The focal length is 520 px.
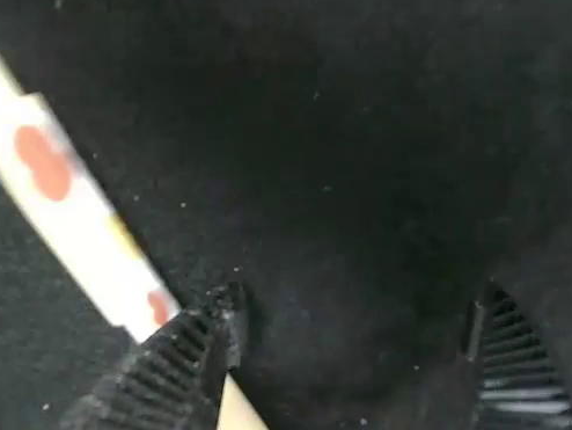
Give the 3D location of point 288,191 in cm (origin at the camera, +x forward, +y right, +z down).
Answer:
(11.1, 0.1, -0.5)

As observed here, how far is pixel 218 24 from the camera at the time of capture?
0.334ft

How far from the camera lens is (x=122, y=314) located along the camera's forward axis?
11.5 centimetres

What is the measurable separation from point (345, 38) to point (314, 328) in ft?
0.207

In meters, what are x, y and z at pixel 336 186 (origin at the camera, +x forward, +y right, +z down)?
(0.111, 0.011, -0.006)

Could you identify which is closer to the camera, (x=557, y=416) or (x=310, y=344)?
(x=557, y=416)

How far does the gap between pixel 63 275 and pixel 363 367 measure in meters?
0.070

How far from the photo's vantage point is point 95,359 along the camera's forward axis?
0.118 meters

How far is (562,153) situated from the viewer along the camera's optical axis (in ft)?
0.365

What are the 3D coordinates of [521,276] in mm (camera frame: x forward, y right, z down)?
(119, 55, 14)

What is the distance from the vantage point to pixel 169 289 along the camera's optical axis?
115 millimetres

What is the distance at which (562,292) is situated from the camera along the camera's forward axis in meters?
0.120

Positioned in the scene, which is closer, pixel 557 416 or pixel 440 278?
pixel 557 416

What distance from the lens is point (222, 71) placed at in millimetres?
104

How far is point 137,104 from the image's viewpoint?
10.5 cm

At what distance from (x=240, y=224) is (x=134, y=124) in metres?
0.029

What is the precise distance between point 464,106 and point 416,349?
0.187 feet

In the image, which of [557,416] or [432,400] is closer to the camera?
[557,416]

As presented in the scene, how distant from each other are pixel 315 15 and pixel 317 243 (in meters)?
0.046

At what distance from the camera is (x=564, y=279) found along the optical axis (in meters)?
0.120
